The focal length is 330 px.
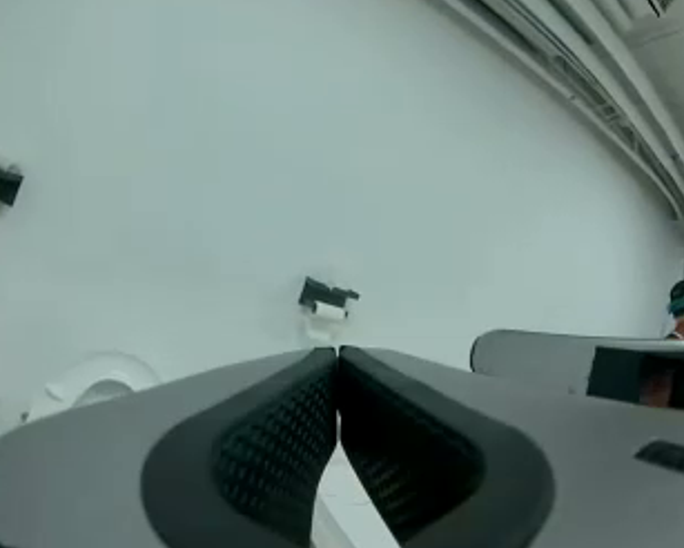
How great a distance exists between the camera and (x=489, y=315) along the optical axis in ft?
5.11

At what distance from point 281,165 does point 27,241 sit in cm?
85.3

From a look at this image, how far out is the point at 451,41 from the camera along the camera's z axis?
1.29 metres

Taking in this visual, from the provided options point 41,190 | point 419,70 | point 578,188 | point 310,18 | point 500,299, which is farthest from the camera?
point 578,188

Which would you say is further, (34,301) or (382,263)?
(382,263)

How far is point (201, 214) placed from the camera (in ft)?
3.29

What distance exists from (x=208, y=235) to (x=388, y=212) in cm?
66.0

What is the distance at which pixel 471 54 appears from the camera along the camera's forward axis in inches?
53.17

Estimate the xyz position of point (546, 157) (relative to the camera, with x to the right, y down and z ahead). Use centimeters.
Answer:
(115.9, -59.8, 164.4)

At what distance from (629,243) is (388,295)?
221.7 centimetres

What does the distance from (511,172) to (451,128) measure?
1.422 feet

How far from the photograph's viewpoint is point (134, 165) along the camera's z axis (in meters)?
0.90

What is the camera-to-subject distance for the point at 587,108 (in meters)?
1.67

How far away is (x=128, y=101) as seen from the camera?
33.21 inches

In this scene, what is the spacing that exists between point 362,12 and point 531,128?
1.11 meters

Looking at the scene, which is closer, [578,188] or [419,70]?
[419,70]

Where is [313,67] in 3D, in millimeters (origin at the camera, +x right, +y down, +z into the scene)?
(-104, -738, 1059)

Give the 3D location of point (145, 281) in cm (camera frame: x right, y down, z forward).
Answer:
(-59.9, 4.7, 97.1)

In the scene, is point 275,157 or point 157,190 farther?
point 275,157

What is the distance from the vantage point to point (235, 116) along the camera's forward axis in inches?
38.87

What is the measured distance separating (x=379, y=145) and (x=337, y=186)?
24.2cm

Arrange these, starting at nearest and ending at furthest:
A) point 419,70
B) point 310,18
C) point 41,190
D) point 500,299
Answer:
point 41,190 < point 310,18 < point 419,70 < point 500,299

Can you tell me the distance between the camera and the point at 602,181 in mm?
1943
